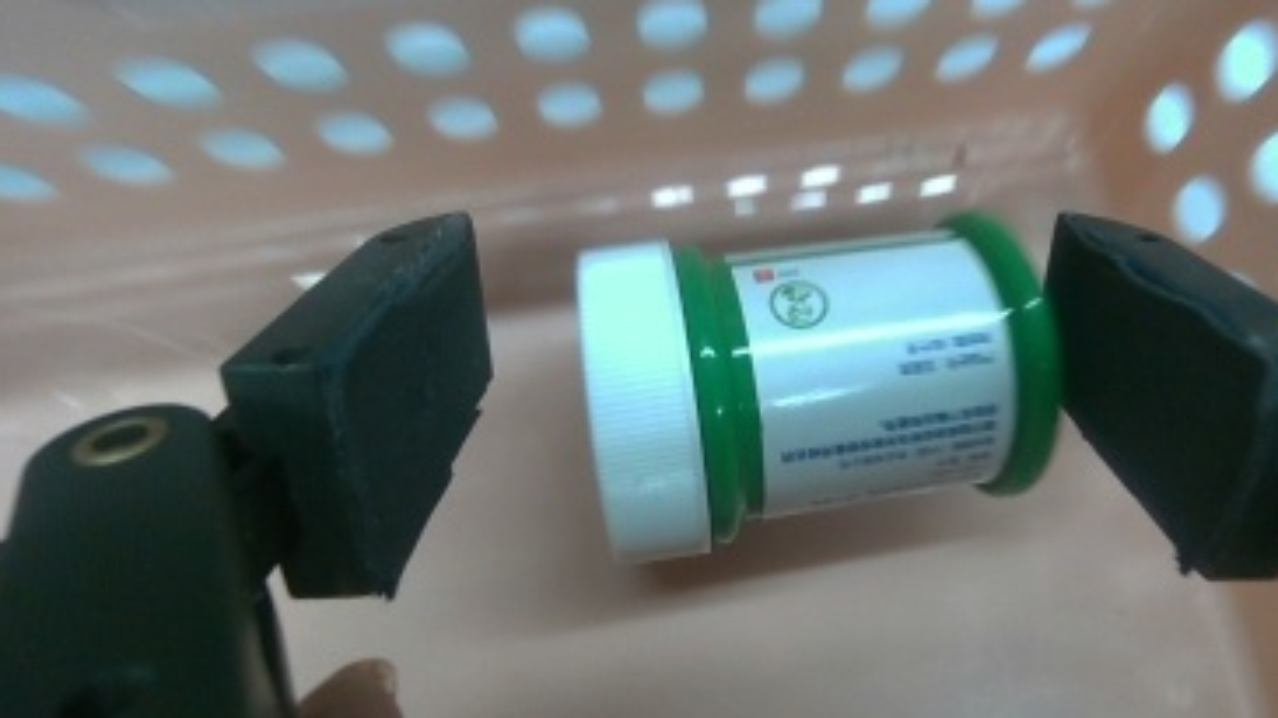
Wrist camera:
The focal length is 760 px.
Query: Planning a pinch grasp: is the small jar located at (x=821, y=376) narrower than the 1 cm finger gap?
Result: no
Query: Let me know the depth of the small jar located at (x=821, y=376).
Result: 90 mm
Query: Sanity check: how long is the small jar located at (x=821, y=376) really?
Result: 53 mm
